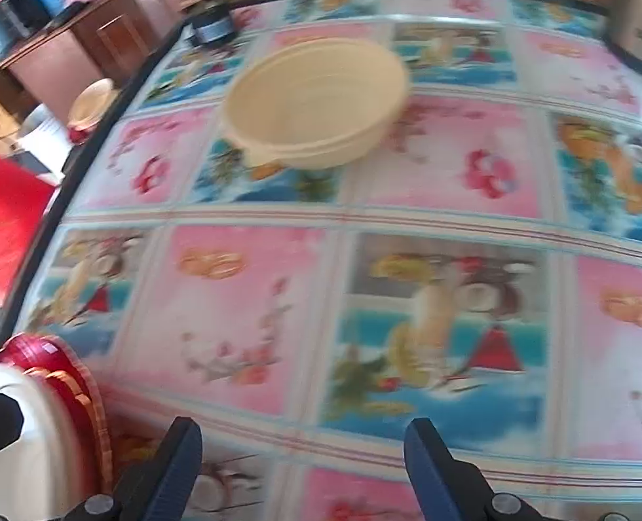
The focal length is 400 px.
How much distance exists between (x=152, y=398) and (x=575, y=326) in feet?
0.879

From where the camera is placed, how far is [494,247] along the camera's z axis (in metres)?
0.237

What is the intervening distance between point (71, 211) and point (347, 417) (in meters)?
0.341

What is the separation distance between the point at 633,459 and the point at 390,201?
0.742 feet

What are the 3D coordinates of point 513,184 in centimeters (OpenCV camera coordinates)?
(13.4, -5.7, 25.8)

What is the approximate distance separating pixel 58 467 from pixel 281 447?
0.125 meters

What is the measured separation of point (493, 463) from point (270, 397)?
0.430 feet

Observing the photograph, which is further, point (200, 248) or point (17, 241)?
point (17, 241)

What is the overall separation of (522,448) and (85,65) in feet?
5.165

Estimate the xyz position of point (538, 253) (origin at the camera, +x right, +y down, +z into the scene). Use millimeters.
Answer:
(137, -8, 229)

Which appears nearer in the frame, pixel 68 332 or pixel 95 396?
pixel 95 396

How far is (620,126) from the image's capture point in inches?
10.66

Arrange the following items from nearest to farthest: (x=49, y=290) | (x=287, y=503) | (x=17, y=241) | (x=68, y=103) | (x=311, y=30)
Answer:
(x=287, y=503) → (x=49, y=290) → (x=311, y=30) → (x=17, y=241) → (x=68, y=103)

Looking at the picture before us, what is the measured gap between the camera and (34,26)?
3.429 feet

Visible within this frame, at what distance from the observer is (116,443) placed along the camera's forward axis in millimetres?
224

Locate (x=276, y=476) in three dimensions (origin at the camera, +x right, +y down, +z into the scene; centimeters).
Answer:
(-2.4, 11.7, 19.6)

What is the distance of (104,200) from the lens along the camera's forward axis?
35.0 centimetres

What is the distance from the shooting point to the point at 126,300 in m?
0.281

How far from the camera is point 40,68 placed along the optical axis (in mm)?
1131

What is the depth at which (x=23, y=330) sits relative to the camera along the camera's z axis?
0.971 feet

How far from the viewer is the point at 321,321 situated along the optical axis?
23.8cm

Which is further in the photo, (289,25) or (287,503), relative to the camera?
(289,25)

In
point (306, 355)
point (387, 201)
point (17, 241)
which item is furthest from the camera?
point (17, 241)
